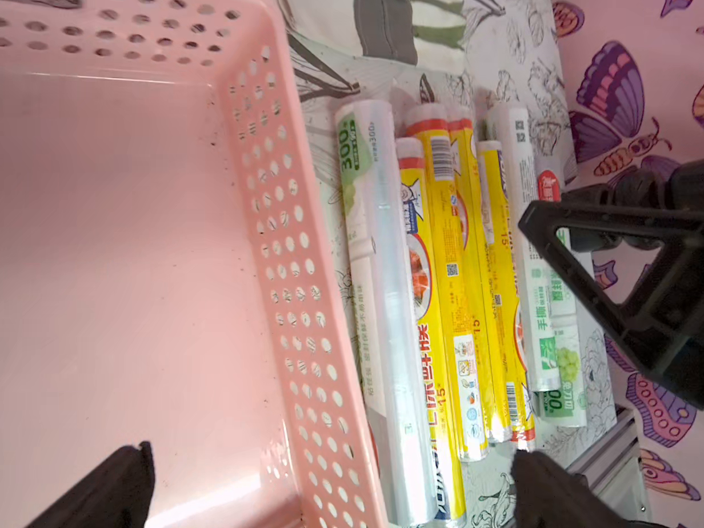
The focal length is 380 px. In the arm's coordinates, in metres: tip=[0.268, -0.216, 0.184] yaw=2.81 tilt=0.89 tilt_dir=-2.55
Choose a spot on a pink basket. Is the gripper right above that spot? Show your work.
Pink basket: pixel (86, 291)
Where the gripper would land: (166, 392)
Gap right in the picture ≈ -0.046 m
Gap up in the picture ≈ 0.053 m
Picture right, in the arm's axes = (cos(yaw), sin(yaw)) = (cos(2.81), sin(2.81)) = (-0.946, 0.326)
Picture up, in the arm's axes = (-sin(yaw), cos(yaw)) = (-0.326, -0.946)
Move = gap right × picture right + gap up × picture up = -0.046 × (-0.946, 0.326) + 0.053 × (-0.326, -0.946) = (0.026, -0.065) m
Target = tip + move = (0.268, -0.216) + (0.026, -0.065) = (0.294, -0.281) m
Distance to move = √(0.026² + (-0.065)²) = 0.070 m
Lined up (within 0.02 m)? 0.070 ≥ 0.02, so no
